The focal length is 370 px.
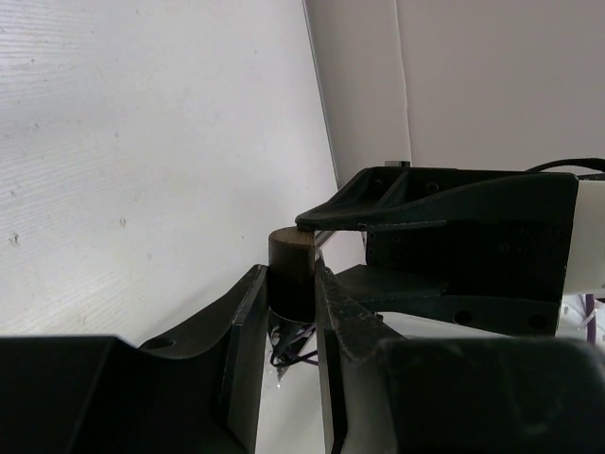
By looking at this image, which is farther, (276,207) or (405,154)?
(405,154)

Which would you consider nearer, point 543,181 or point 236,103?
point 543,181

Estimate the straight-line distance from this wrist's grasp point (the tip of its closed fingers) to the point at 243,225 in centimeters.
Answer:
36.6

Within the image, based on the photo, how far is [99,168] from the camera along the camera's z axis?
0.333m

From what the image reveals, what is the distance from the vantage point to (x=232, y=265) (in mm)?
487

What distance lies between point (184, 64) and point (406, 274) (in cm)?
36.4

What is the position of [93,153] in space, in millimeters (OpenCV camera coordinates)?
(-190, -70, 328)

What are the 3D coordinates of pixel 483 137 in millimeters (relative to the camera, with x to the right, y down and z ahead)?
(322, -171, 664)

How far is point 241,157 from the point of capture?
19.85 inches

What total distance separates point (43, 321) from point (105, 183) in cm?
12.7

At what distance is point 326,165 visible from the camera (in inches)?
28.51

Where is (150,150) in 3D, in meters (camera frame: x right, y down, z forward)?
(-0.159, -0.084, 0.379)

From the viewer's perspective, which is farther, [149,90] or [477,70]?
[477,70]

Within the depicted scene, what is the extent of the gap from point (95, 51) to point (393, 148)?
21.86 inches

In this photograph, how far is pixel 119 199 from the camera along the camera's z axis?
35.0 centimetres

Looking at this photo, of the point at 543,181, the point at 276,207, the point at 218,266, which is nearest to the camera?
the point at 543,181

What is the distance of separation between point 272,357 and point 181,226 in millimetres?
255

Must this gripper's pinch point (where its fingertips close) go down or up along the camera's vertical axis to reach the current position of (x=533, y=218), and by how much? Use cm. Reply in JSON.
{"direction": "up", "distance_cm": 2.2}

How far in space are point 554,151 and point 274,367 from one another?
0.586m

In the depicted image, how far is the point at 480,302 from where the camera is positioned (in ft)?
0.581

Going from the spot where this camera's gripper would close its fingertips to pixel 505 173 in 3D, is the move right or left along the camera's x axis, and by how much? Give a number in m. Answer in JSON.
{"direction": "right", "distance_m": 0.099}

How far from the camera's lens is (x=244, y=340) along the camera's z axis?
0.096 m

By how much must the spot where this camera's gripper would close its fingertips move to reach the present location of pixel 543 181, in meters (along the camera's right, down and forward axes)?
(0.109, -0.038, 0.010)

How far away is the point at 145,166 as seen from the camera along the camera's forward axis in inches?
14.72

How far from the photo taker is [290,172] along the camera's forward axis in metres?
0.610

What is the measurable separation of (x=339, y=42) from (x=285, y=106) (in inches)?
8.47

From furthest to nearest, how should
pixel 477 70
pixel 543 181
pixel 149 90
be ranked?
1. pixel 477 70
2. pixel 149 90
3. pixel 543 181
